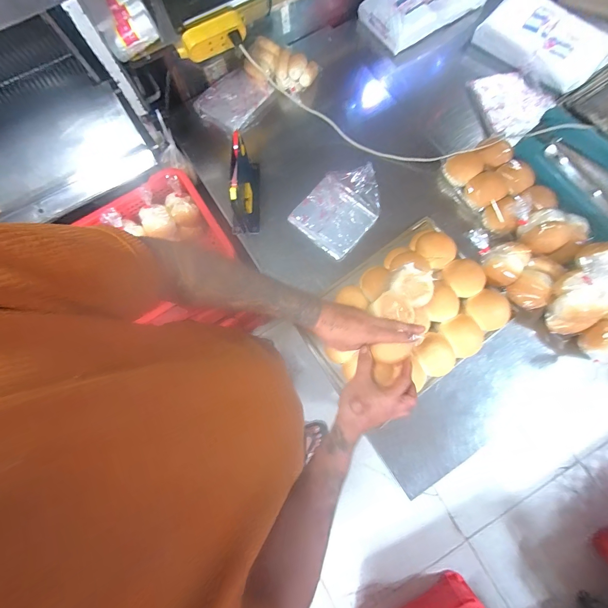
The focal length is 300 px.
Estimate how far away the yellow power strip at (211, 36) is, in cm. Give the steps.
Endpoints: (178, 53), (243, 22)
Actual size ≈ 17.2 cm
Apparent size = √((243 − 178)² + (53 − 22)²) = 72 px
Depth = focal length × actual size / apparent size = 300 × 17.2 / 72 = 71.7 cm
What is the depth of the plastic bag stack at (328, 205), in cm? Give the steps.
Endpoints: (371, 163), (306, 237)
Actual size ≈ 25.4 cm
Apparent size = √((371 − 306)² + (237 − 163)²) = 98 px
Depth = focal length × actual size / apparent size = 300 × 25.4 / 98 = 77.8 cm
